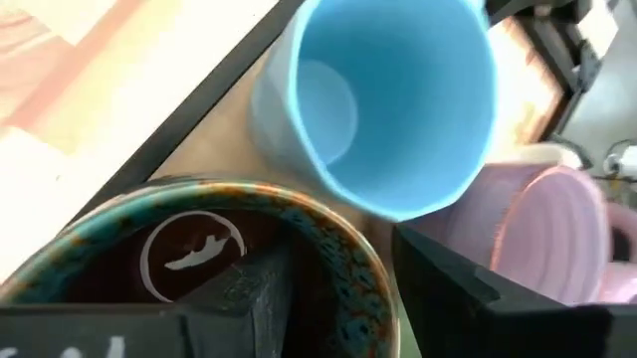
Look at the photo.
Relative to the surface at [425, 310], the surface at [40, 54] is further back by 173mm.
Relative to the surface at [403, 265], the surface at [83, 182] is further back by 180mm.
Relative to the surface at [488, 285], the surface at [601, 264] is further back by 94mm.
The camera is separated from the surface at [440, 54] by 143mm.
